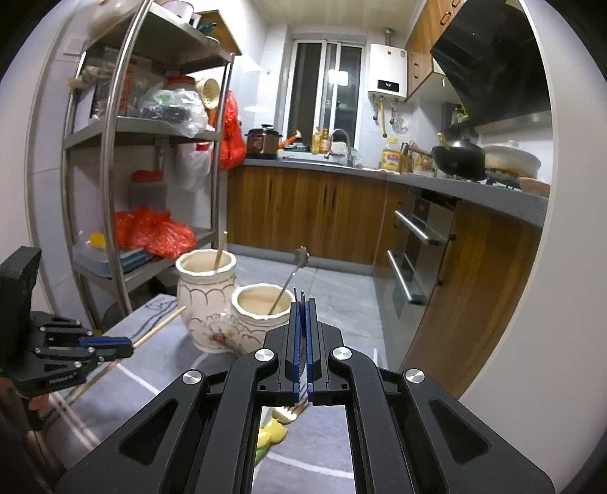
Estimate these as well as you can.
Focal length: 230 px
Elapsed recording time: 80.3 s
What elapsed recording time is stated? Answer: The stated elapsed recording time is 80.3 seconds.
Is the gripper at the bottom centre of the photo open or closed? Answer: The gripper appears to be closed or very nearly closed, as its two fingertips are close together.
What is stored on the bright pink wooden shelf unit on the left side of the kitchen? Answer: The shelf unit on the left is silver-coloured metal rather than pink wood, and it holds plastic bags and containers.
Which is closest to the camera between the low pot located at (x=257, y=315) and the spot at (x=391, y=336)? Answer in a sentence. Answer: The low pot located at (x=257, y=315) is in front.
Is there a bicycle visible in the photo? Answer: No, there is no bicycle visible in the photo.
